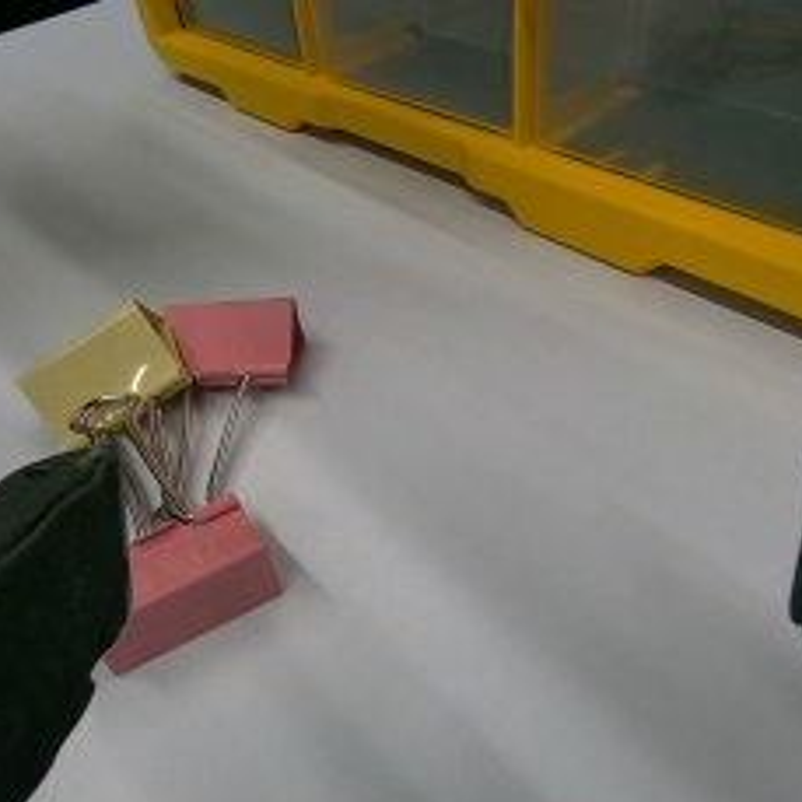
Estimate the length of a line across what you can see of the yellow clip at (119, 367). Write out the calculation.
Actual span ≈ 4.2 cm
Edge pixels: (45, 418), (170, 334)
Span in pixels = √((170 − 45)² + (418 − 334)²) = 151 px
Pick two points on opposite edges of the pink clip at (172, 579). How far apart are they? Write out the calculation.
Actual span ≈ 2.5 cm
Edge pixels: (151, 536), (198, 630)
Span in pixels = √((198 − 151)² + (630 − 536)²) = 105 px
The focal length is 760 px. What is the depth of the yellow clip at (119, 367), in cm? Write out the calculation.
Distance = focal length × actual span ÷ span in pixels = 760 × 4.2 ÷ 151 = 21.1 cm
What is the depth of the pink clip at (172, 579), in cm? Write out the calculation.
Distance = focal length × actual span ÷ span in pixels = 760 × 2.5 ÷ 105 = 18.1 cm
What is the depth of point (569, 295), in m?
0.24
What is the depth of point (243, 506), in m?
0.20
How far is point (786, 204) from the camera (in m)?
0.21
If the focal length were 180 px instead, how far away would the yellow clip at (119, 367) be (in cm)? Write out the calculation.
Distance = focal length × actual span ÷ span in pixels = 180 × 4.2 ÷ 151 = 5.0 cm
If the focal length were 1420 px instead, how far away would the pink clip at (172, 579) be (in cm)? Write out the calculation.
Distance = focal length × actual span ÷ span in pixels = 1420 × 2.5 ÷ 105 = 33.8 cm
